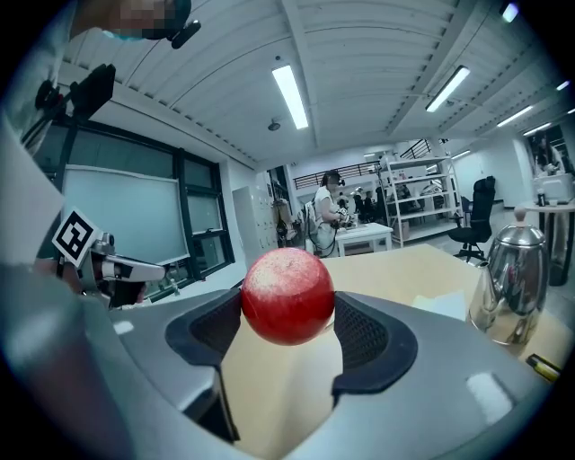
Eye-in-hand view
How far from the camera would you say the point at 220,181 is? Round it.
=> 2.6 m
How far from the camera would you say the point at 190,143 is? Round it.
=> 1.7 m
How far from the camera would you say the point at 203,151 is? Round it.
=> 2.0 m
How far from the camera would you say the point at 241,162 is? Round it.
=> 3.0 m
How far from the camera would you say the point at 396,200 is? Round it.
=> 2.3 m
